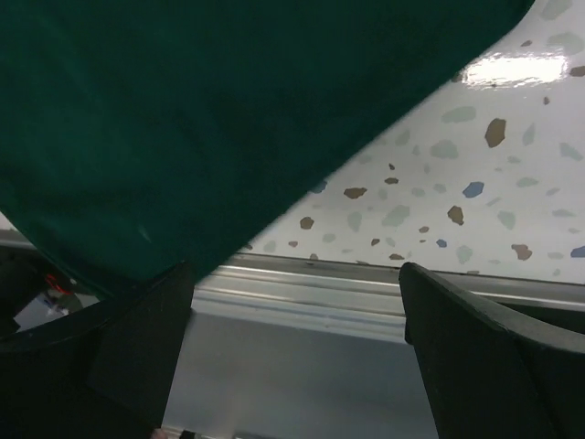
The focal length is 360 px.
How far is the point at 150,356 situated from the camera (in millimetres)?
106

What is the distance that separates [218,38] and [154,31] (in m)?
0.05

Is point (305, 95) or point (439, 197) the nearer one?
point (305, 95)

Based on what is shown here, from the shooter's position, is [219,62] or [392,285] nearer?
[219,62]

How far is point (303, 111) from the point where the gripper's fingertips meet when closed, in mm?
150

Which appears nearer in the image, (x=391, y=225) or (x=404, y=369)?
(x=391, y=225)

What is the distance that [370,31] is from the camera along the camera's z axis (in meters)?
0.22

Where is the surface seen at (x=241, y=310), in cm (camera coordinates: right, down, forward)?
(-7.1, 10.4, 43.9)

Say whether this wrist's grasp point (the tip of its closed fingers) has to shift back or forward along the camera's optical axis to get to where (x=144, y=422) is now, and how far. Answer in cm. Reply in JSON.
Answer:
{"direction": "back", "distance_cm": 4.7}

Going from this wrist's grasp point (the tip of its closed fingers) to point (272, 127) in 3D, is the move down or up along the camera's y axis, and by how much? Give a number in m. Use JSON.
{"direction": "up", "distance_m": 0.092}

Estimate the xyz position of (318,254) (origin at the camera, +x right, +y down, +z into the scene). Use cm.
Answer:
(1.8, 2.9, 35.2)

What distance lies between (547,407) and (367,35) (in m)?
0.22

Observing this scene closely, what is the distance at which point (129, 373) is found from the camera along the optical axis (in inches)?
3.67

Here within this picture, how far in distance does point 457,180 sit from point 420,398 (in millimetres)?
317

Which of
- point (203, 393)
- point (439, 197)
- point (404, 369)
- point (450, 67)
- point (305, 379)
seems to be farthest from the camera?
point (203, 393)

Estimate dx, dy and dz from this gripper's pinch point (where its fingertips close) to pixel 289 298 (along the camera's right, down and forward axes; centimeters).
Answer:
(-1.0, 6.4, 25.3)

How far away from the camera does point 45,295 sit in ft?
1.67

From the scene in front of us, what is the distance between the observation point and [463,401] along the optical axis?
9.3cm

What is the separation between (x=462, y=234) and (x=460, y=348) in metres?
0.22

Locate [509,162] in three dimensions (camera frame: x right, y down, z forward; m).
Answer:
(0.147, -0.044, 0.249)

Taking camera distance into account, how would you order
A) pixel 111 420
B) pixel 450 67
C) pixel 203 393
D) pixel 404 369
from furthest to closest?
pixel 203 393 > pixel 404 369 > pixel 450 67 > pixel 111 420

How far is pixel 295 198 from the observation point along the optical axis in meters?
0.31

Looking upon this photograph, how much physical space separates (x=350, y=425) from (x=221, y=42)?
0.54 m

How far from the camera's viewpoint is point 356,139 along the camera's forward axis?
0.877ft

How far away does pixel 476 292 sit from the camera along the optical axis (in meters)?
0.32

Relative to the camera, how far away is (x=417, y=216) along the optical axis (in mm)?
296

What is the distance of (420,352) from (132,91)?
0.944ft
